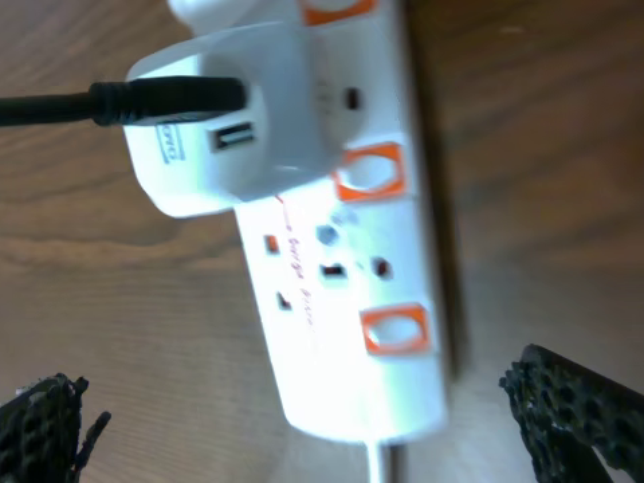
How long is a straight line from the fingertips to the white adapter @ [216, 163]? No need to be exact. 6 cm
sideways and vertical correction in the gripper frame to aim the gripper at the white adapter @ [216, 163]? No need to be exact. 2 cm left / 4 cm up
